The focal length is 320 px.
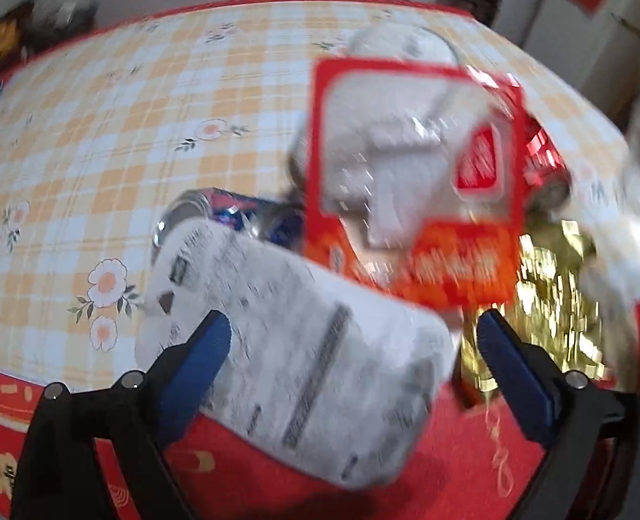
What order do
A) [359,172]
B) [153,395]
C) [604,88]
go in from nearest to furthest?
[153,395], [359,172], [604,88]

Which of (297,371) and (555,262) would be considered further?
(555,262)

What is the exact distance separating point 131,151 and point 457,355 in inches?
12.69

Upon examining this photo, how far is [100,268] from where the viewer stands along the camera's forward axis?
0.204 metres

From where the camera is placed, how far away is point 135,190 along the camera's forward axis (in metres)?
0.236

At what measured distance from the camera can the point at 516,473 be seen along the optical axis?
0.148 m

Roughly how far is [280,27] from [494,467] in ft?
1.801

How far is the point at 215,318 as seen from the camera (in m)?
0.106

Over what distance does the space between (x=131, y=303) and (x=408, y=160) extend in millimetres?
211

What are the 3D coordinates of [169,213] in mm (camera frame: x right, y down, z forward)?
(-109, -31, 212)

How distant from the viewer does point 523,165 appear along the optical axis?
14.9 cm

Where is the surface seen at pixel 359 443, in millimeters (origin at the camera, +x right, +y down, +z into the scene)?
(16, 90, 137)

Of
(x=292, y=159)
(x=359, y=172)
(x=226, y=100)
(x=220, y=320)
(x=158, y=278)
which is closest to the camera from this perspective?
(x=220, y=320)

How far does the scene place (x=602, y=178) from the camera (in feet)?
0.828

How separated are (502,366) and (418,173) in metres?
0.140

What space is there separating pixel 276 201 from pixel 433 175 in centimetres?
11.4

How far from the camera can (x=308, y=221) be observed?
0.165 meters

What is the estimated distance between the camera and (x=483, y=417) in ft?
0.553

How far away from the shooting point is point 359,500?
0.147 meters

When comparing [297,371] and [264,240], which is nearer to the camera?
[297,371]

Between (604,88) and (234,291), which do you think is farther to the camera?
(604,88)

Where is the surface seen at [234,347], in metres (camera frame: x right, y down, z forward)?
(-0.046, 0.047, 0.163)

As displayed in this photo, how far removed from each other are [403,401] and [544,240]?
0.163 meters
